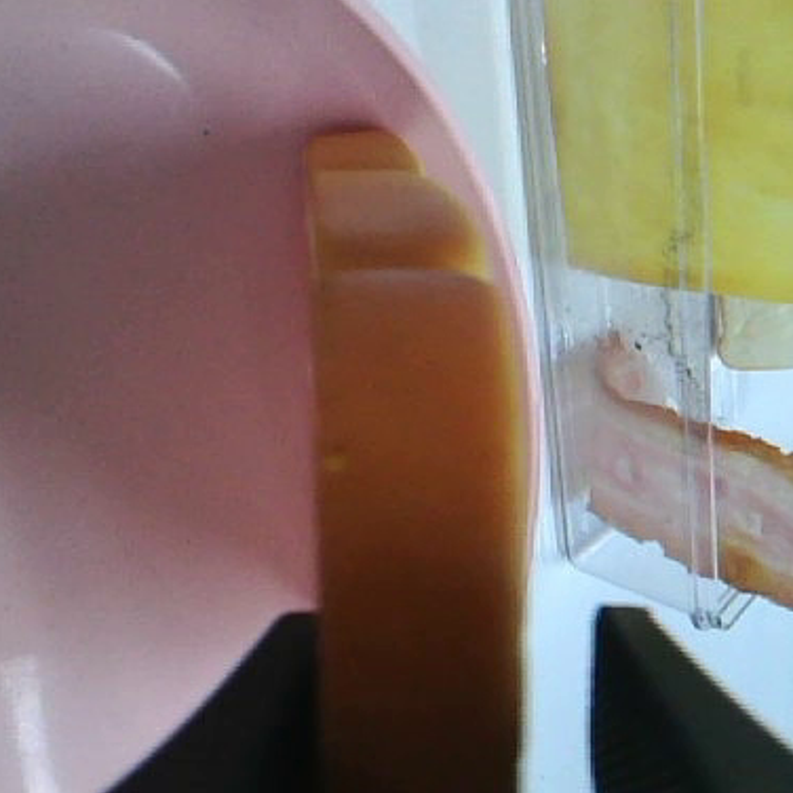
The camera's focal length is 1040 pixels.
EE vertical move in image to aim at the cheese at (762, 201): up
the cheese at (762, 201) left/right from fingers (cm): right 7.0
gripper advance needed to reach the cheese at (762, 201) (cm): 13.2
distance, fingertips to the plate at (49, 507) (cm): 8.6
